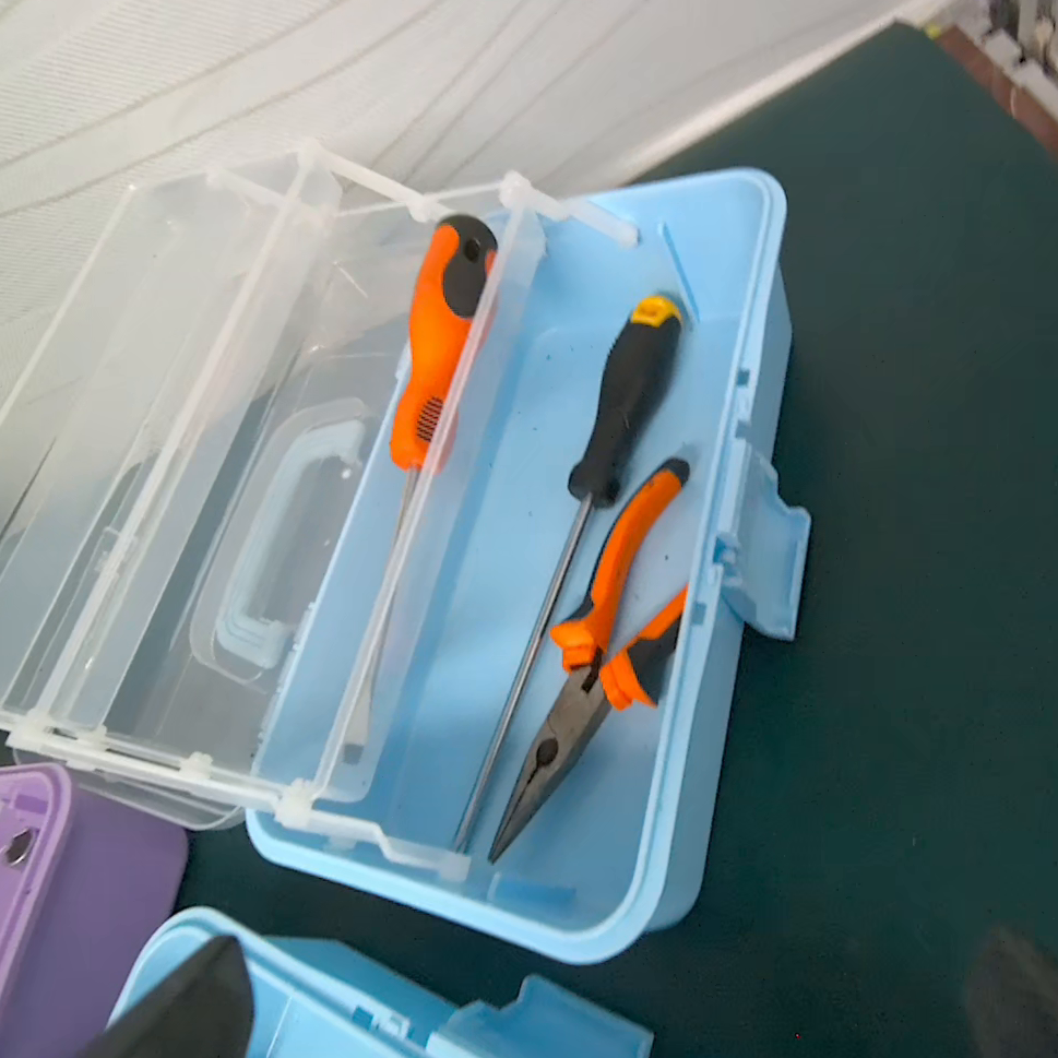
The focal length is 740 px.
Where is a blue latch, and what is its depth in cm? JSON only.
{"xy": [759, 547], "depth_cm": 26.6}
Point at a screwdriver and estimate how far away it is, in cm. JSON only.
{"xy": [642, 352], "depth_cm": 32.2}
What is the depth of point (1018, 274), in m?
0.318
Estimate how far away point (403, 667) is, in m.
0.248
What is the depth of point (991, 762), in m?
0.246
